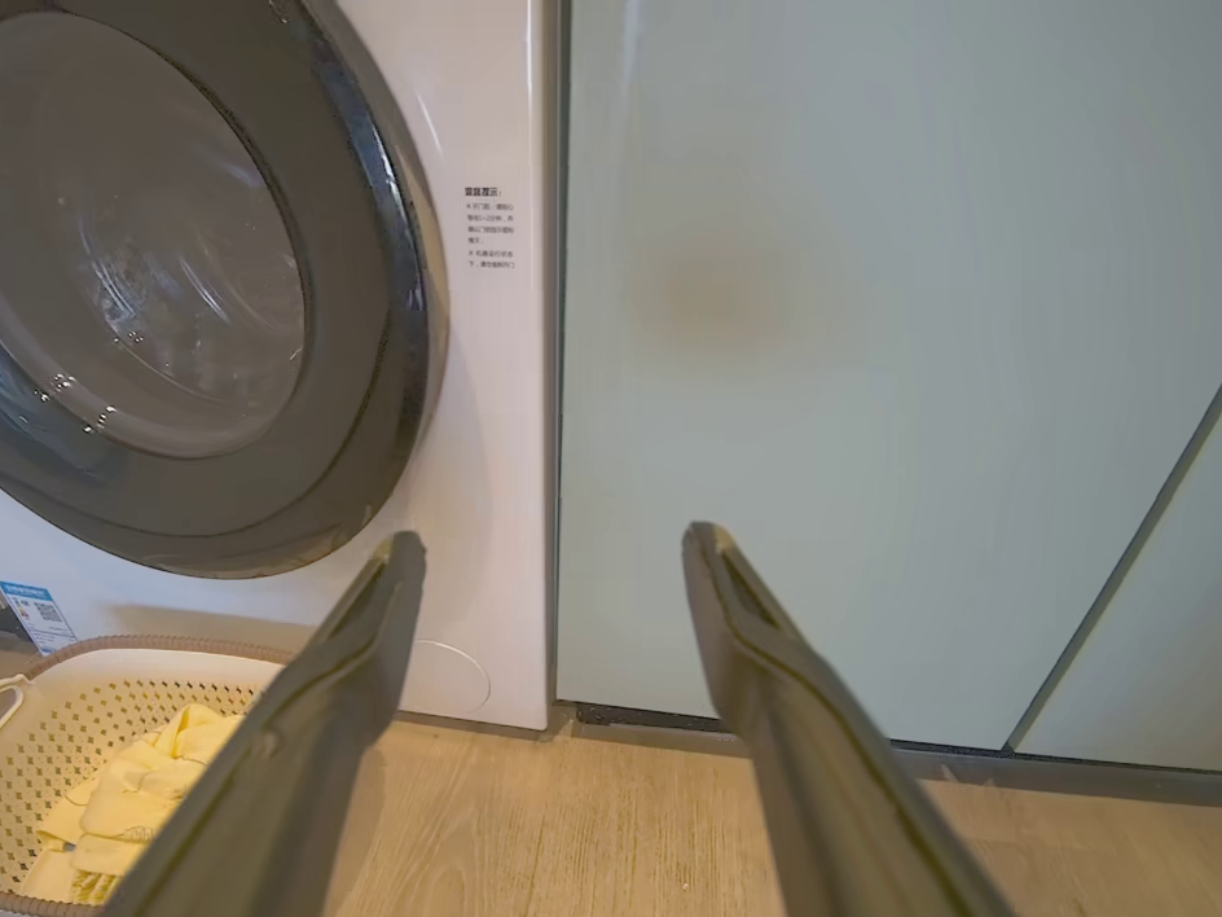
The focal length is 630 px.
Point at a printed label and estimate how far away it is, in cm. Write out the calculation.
Location: (492, 228)
Opposite edges: (490, 187), (490, 268)
Size in the image = 268 - 187 = 81 px
True size: about 4.6 cm
Depth = focal length * true size / size in the image = 630 * 4.6 / 81 = 35.8 cm
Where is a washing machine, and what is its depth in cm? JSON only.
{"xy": [171, 211], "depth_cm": 42.4}
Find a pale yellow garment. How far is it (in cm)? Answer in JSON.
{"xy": [101, 824], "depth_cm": 46.7}
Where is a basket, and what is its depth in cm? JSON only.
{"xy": [101, 690], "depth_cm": 58.4}
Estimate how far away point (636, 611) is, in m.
0.53
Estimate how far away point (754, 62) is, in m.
0.32
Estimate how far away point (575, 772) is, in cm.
62.9
